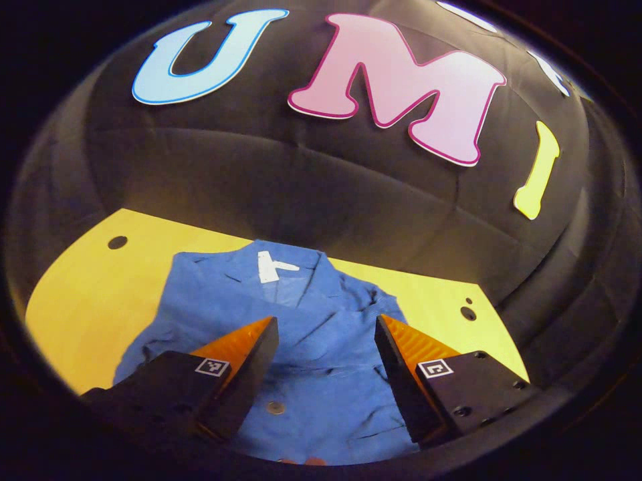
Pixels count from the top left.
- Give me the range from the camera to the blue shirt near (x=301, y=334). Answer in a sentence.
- The blue shirt near (x=301, y=334) lies at roughly 311 mm from the camera.
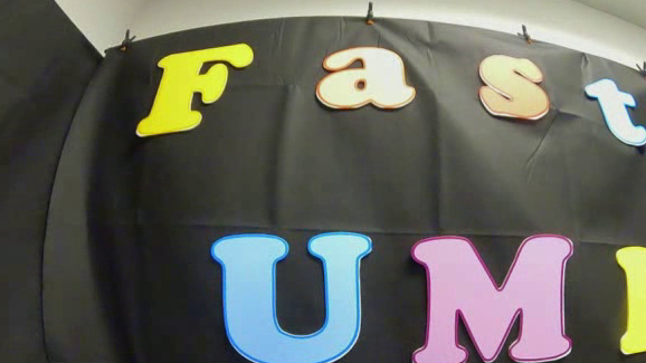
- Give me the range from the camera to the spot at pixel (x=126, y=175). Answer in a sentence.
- The spot at pixel (x=126, y=175) lies at roughly 837 mm from the camera.
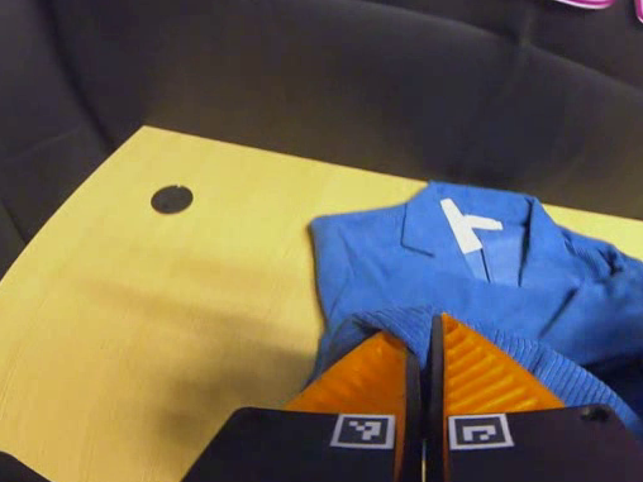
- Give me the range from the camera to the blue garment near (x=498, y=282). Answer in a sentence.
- The blue garment near (x=498, y=282) lies at roughly 435 mm from the camera.
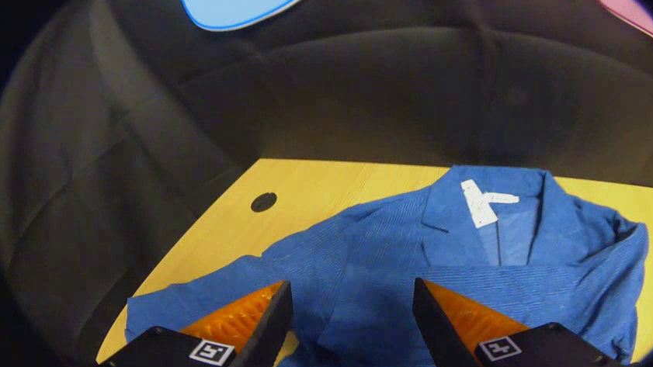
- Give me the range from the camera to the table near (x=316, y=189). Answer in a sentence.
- The table near (x=316, y=189) lies at roughly 440 mm from the camera.
